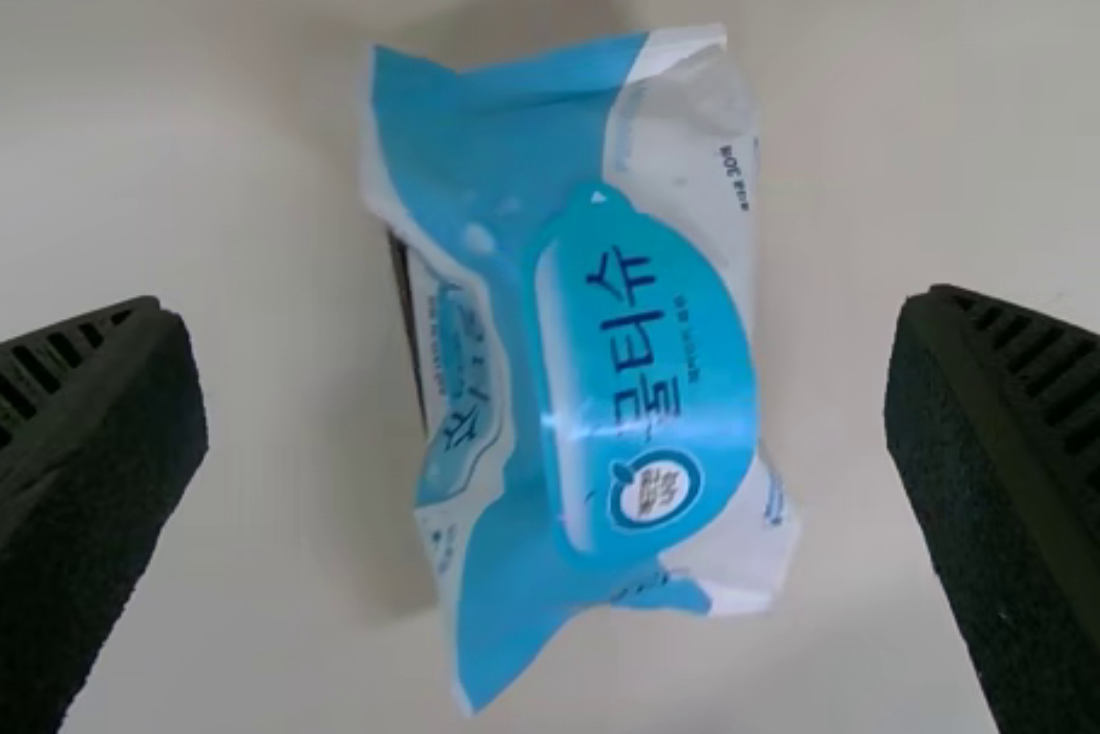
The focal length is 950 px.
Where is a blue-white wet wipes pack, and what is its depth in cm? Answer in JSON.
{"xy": [565, 192], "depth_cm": 17.8}
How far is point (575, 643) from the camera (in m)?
0.24
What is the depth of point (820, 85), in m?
0.26
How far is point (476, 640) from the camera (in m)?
0.19
